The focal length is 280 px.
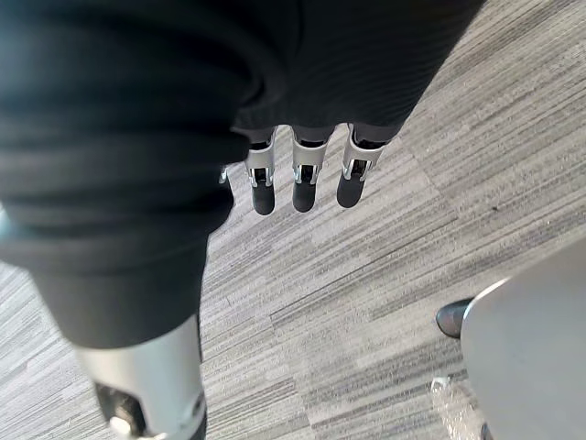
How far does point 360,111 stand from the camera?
3.29 inches

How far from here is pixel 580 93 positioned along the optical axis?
477 millimetres

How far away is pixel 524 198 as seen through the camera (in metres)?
0.496

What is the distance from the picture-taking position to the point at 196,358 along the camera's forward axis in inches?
2.69

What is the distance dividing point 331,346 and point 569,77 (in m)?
0.679

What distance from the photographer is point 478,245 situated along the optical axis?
0.516 m

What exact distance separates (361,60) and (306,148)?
0.089 metres

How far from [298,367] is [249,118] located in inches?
25.77

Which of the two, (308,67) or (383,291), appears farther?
(383,291)

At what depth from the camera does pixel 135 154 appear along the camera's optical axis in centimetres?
4.4

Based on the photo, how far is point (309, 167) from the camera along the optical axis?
169 millimetres

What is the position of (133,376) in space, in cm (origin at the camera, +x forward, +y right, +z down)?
(5.8, -3.2, 3.0)

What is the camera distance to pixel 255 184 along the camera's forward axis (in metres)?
0.184

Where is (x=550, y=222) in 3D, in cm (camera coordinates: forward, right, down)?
(47.4, 45.5, -1.5)

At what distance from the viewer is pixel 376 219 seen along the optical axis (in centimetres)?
60.2

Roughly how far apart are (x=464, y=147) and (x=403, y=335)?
0.391m

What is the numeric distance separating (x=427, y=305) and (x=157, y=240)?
58.9 cm

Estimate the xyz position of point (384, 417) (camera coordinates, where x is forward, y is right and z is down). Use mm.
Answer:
(543, 191, 364)

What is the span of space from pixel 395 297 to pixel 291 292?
0.761 ft

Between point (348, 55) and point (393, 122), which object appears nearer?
point (348, 55)

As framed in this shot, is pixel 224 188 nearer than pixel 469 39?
Yes

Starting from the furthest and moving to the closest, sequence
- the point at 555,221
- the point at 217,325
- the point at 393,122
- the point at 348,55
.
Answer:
the point at 217,325, the point at 555,221, the point at 393,122, the point at 348,55

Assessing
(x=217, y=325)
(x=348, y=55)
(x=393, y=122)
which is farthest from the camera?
(x=217, y=325)
